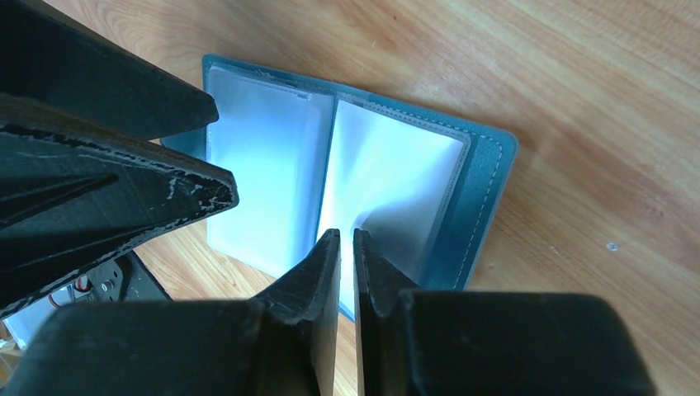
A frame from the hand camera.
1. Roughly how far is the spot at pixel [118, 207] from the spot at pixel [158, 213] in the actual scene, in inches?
0.4
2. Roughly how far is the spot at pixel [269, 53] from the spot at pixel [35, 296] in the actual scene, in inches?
5.0
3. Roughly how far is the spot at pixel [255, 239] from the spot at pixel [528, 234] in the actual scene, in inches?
4.9
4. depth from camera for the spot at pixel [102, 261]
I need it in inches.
4.1
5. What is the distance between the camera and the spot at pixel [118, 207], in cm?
10.0
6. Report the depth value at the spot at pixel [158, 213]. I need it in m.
0.106
